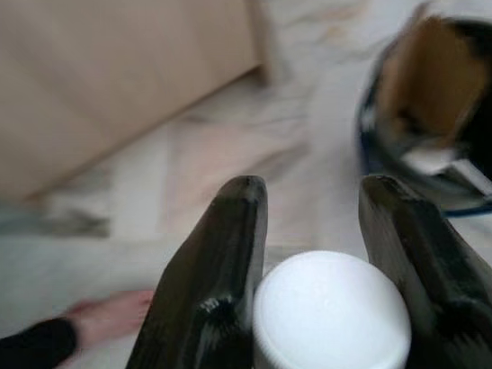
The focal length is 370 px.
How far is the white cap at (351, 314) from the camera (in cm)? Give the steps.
Real span: about 2.7 cm
Opposite edges: (254, 314), (407, 314)
Span in the image = 407 - 254 = 153 px
Depth = focal length * real span / span in the image = 370 * 2.7 / 153 = 6.5 cm
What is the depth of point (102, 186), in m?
0.814
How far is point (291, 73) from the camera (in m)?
0.875
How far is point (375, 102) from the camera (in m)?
0.527
